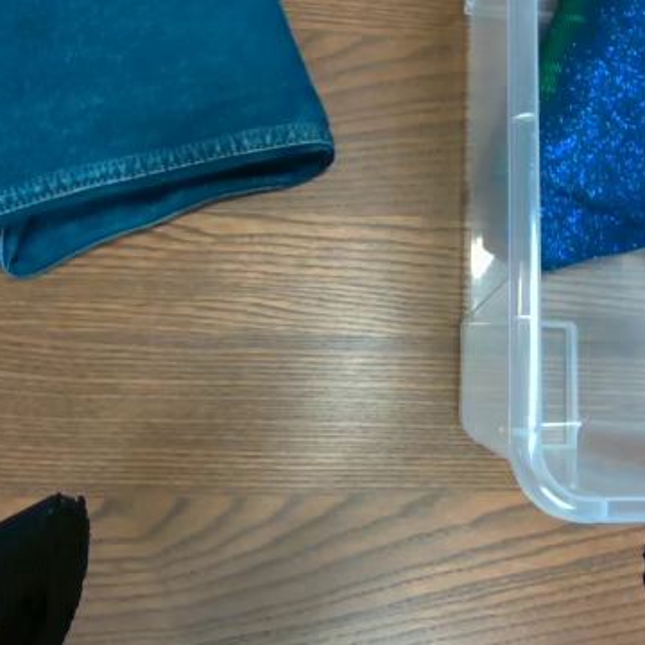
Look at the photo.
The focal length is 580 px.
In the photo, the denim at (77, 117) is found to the left of the gripper.
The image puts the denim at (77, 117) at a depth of 286 mm.
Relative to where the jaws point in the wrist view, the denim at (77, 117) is 38 mm up.
